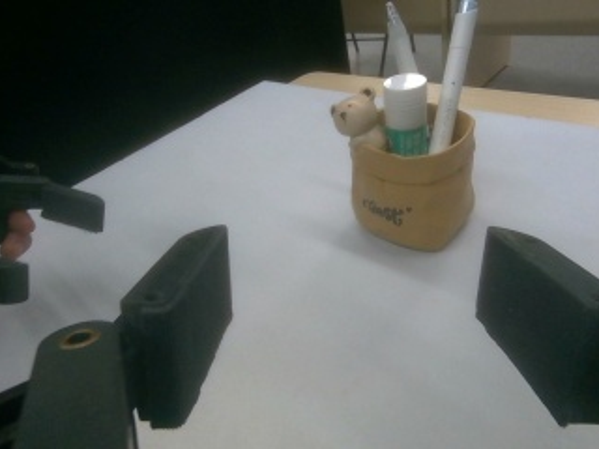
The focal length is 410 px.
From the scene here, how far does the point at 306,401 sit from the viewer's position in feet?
0.70

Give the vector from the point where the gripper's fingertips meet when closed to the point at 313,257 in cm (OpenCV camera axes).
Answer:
(-0.3, 1.8, 18.8)

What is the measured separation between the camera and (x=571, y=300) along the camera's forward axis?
0.07 metres

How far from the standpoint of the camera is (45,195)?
26.8cm

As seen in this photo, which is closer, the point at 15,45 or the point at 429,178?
the point at 429,178

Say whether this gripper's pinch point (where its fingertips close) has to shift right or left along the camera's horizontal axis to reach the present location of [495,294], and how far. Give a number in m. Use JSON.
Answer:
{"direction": "right", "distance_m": 0.031}

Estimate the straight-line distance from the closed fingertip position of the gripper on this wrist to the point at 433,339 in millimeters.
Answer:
140

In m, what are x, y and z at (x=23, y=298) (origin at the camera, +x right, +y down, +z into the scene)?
(-0.137, 0.037, 0.207)

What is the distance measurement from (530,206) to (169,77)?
122.2 cm

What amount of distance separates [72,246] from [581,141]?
462 millimetres

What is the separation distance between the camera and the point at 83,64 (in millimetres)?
1101

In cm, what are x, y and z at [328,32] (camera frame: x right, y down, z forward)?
(10.0, -65.5, 138.1)

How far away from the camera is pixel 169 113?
4.284 feet

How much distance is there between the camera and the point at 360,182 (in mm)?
273

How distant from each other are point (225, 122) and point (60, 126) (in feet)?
2.60

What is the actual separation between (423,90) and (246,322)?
0.18 metres

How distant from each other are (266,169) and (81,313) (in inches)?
8.23

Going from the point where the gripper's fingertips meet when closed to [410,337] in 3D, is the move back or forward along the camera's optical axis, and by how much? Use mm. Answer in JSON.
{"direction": "forward", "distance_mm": 117}

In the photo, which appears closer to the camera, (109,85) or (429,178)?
(429,178)

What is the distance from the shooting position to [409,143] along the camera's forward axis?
24.8 centimetres

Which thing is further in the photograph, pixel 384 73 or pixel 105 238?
pixel 384 73

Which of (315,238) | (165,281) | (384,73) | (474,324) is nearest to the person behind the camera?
(165,281)

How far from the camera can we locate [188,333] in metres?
0.07

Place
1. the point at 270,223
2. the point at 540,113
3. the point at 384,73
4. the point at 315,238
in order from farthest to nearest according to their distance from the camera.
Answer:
the point at 384,73 > the point at 540,113 > the point at 270,223 > the point at 315,238

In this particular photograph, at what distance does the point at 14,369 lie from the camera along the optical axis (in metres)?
0.28

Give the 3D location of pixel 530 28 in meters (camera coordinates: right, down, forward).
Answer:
(0.856, -0.725, 1.458)

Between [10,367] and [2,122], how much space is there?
3.188 ft
